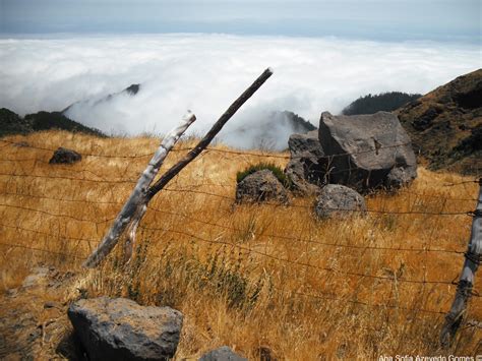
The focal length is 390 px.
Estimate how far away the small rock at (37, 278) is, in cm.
395.9
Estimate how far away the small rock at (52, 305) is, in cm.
352.1
